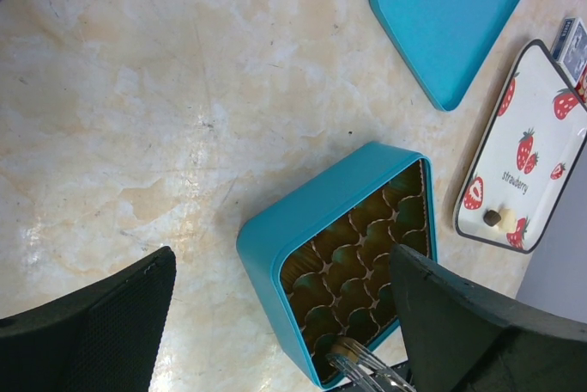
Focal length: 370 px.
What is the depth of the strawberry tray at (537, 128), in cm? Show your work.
Physical size ≈ 26.9 cm
Edges: (489, 242), (562, 73)
Size in the image = √((562 - 489)² + (242 - 73)²) = 184 px
Distance from the camera = focal length · physical size / size in the image = 370 · 26.9 / 184 = 54.1 cm
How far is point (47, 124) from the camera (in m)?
0.21
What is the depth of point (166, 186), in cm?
26.3
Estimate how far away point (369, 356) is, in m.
0.33
